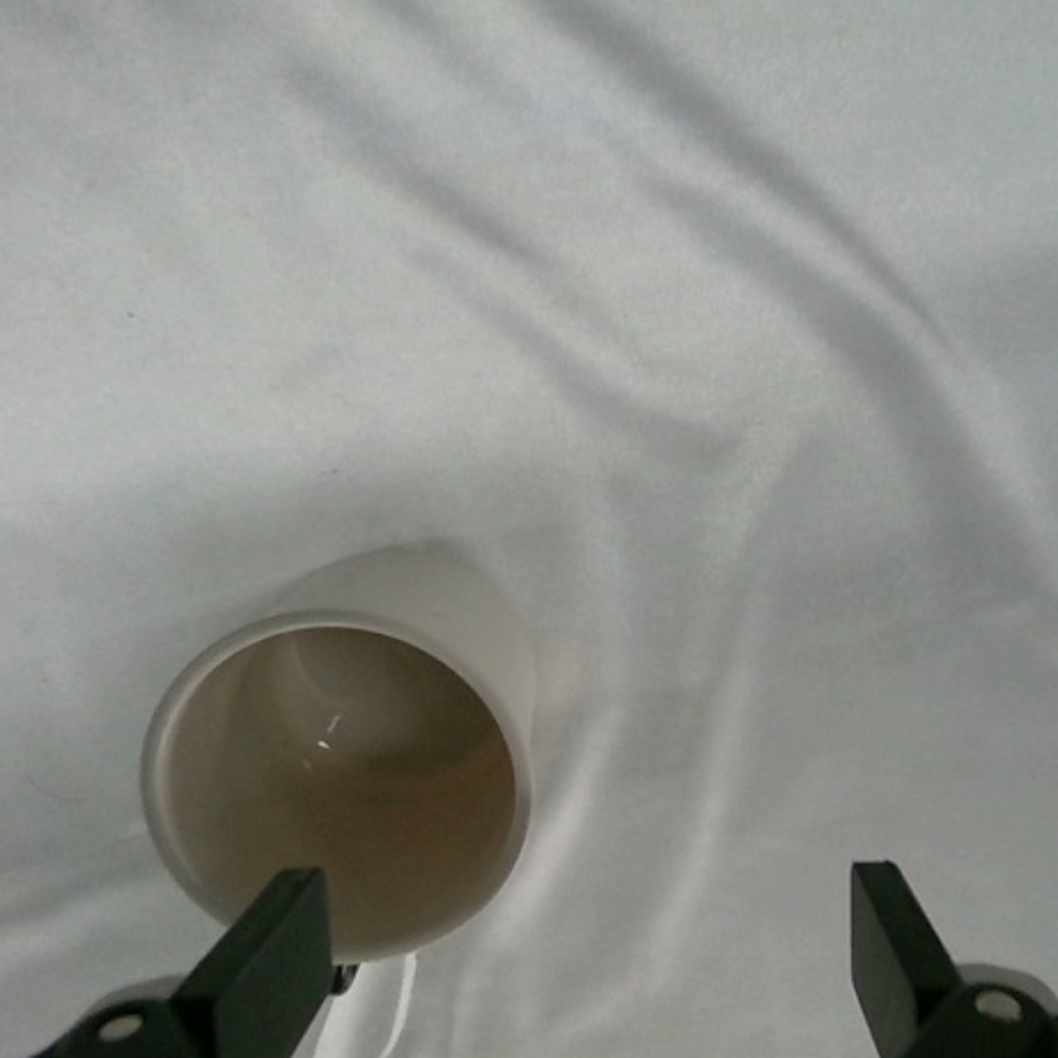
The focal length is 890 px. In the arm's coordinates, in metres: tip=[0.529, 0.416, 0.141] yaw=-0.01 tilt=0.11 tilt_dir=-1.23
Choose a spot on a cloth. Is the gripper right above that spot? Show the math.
Cloth: pixel (884, 377)
Going straight down, the gripper lands at: (600, 640)
Error right in the picture: about 0.094 m
Error up in the picture: about 0.087 m
Picture right, in the arm's axes = (cos(yaw), sin(yaw)) = (cos(-0.01), sin(-0.01)) = (1.000, -0.010)
Picture up, in the arm's axes = (-sin(yaw), cos(yaw)) = (0.010, 1.000)
Move = error right * picture right + error up * picture up = 0.094 * (1.000, -0.010) + 0.087 * (0.010, 1.000) = (0.095, 0.086) m
Target = tip + move = (0.529, 0.416) + (0.095, 0.086) = (0.624, 0.502) m
Distance to move = sqrt(0.095^2 + 0.086^2) = 0.128 m
Lined up (within 0.02 m)? 0.128 >= 0.02, so no
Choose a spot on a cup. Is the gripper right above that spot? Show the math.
Cup: pixel (349, 735)
Going straight down, the gripper lands at: (600, 640)
Error right in the picture: about -0.085 m
Error up in the picture: about -0.029 m
Picture right, in the arm's axes = (cos(yaw), sin(yaw)) = (cos(-0.01), sin(-0.01)) = (1.000, -0.010)
Picture up, in the arm's axes = (-sin(yaw), cos(yaw)) = (0.010, 1.000)
Move = error right * picture right + error up * picture up = -0.085 * (1.000, -0.010) + (-0.029) * (0.010, 1.000) = (-0.085, -0.028) m
Target = tip + move = (0.529, 0.416) + (-0.085, -0.028) = (0.444, 0.388) m
Distance to move = sqrt((-0.085)^2 + (-0.028)^2) = 0.089 m
Lined up (within 0.02 m)? 0.089 >= 0.02, so no
